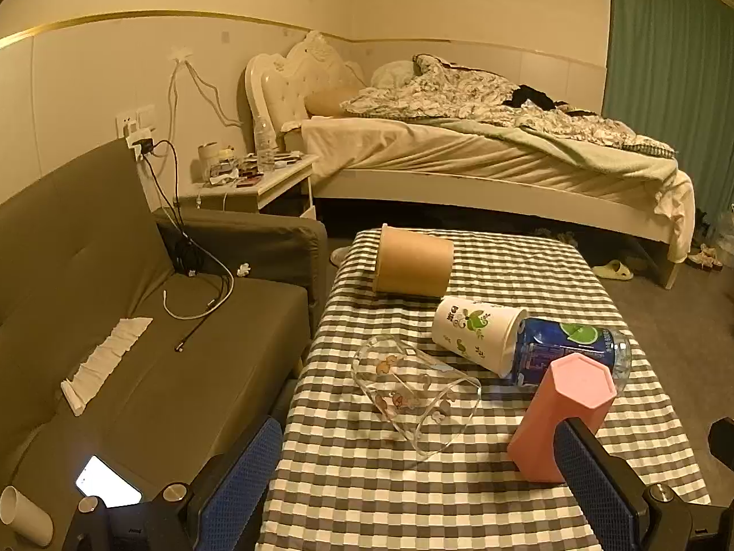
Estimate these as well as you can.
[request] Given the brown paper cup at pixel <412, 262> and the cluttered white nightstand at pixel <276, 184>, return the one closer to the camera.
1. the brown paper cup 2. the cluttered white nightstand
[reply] 1.
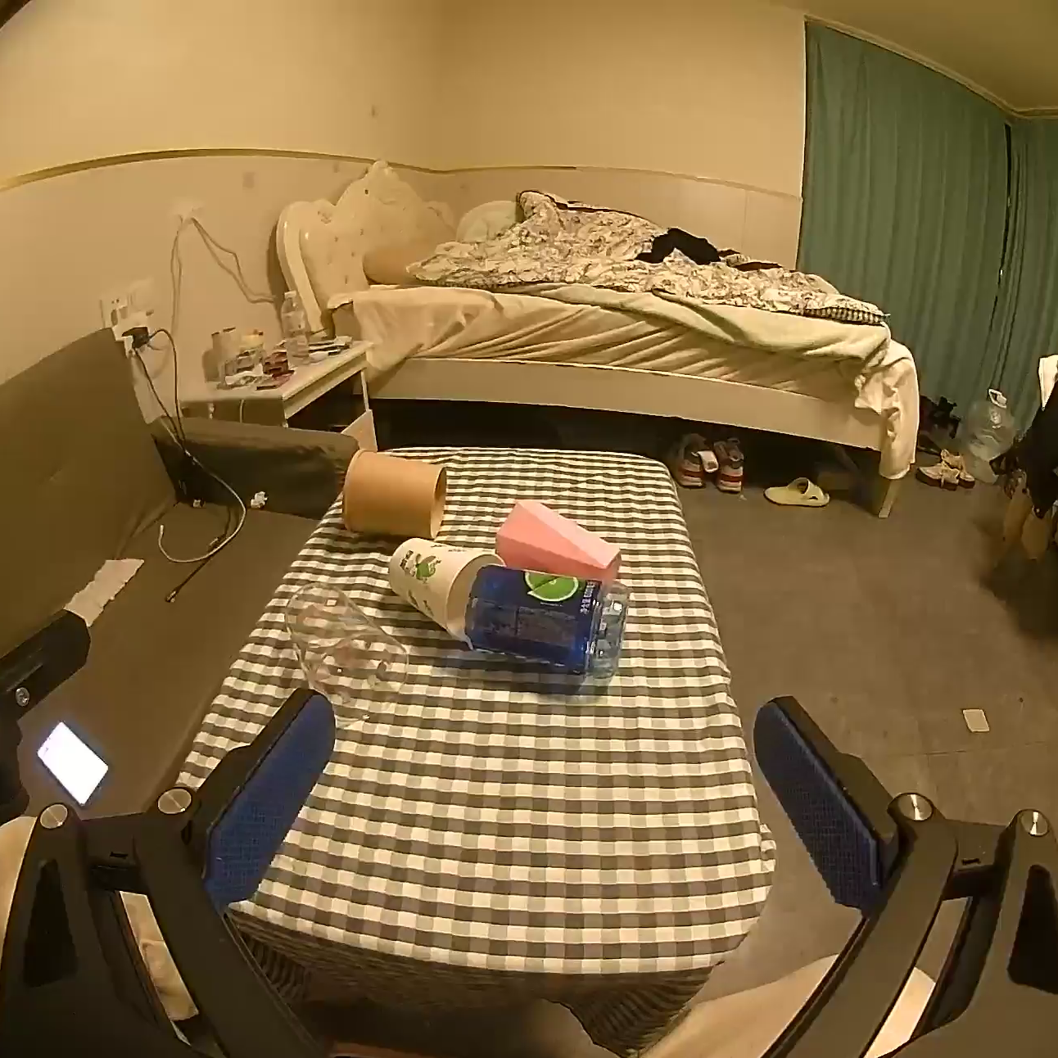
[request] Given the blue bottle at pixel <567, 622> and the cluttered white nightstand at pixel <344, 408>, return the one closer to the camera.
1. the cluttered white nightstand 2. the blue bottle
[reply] 2.
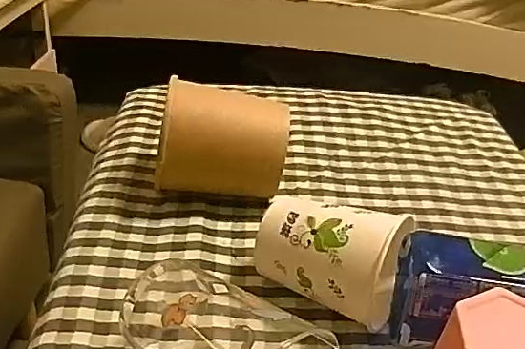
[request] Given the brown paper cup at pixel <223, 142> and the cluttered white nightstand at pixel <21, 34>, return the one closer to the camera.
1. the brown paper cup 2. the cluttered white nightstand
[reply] 1.
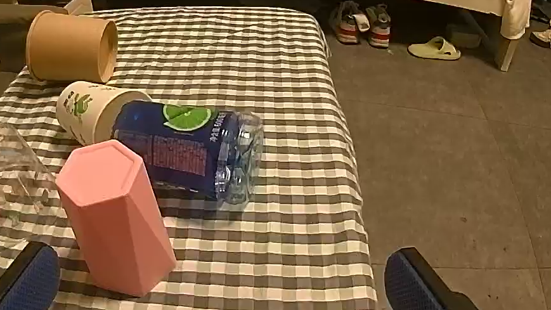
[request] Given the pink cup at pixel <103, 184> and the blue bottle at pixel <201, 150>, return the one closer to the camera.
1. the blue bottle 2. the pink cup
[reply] 2.
